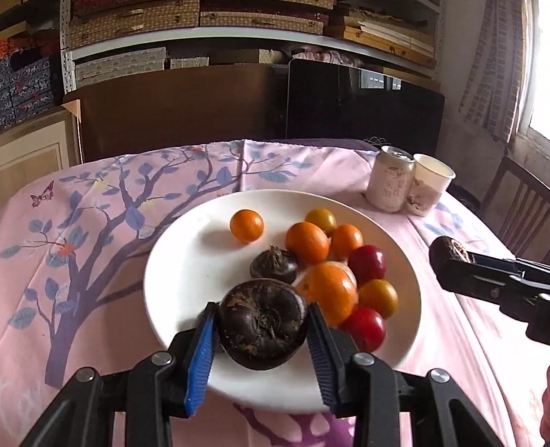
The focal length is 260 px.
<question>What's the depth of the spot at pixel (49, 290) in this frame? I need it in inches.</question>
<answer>8 inches.</answer>
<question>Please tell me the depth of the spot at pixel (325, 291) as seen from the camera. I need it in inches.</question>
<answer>7 inches.</answer>
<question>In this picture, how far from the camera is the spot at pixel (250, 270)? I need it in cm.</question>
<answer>24 centimetres.</answer>
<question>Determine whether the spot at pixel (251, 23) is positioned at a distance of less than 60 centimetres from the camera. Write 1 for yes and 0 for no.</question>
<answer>0</answer>
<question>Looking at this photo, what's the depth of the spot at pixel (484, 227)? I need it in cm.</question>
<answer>37 centimetres.</answer>
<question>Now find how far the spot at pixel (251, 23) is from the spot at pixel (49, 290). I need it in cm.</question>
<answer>111 centimetres.</answer>
